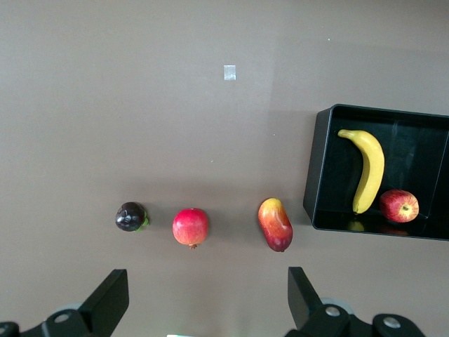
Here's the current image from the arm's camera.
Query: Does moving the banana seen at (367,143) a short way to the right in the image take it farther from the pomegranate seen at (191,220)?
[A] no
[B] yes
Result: [B]
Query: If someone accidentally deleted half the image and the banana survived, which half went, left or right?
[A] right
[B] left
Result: [B]
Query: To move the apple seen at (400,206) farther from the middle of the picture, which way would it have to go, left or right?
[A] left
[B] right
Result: [B]
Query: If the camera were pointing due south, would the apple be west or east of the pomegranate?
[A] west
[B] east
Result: [A]
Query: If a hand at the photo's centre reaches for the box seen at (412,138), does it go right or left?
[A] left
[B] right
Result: [B]
